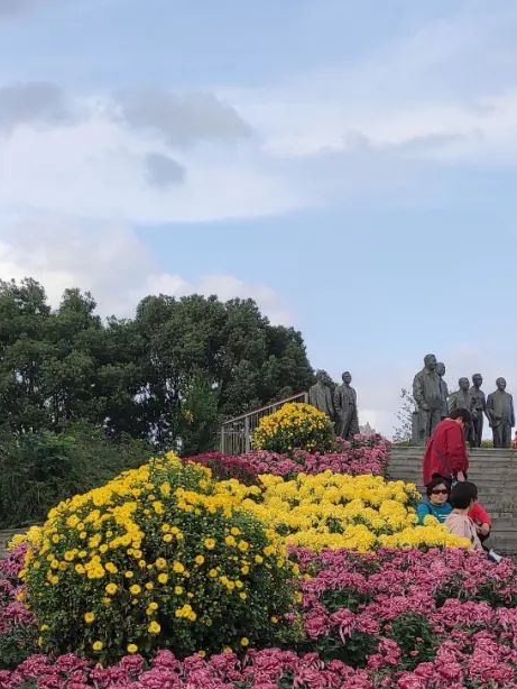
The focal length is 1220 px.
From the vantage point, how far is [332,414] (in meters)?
23.2

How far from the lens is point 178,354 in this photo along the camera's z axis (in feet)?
126

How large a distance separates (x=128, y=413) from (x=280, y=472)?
22004 millimetres

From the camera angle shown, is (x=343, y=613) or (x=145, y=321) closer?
(x=343, y=613)

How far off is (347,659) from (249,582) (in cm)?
64

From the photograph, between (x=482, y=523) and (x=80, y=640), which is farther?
(x=482, y=523)

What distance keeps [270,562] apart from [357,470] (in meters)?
12.8

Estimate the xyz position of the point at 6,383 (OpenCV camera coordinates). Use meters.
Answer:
(-7.24, 1.17, 35.56)

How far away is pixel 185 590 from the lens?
5.57 meters

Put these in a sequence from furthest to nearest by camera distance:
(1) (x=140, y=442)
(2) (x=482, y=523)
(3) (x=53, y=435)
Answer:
(1) (x=140, y=442) → (3) (x=53, y=435) → (2) (x=482, y=523)

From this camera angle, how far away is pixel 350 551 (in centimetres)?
827

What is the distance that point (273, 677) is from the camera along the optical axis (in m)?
4.61

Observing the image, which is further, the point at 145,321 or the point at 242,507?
the point at 145,321

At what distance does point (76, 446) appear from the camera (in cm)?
2318

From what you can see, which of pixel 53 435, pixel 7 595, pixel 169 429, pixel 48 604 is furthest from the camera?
pixel 169 429

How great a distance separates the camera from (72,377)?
3692 centimetres

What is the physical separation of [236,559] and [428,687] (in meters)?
1.49

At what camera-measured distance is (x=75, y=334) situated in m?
38.1

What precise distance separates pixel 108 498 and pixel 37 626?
0.76m

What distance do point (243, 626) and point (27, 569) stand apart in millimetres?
1109

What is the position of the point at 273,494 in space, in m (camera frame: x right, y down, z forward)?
(0.16, 1.62, 13.07)

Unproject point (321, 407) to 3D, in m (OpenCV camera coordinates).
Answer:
(1.19, 1.22, 23.16)

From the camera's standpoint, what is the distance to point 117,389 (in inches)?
1484
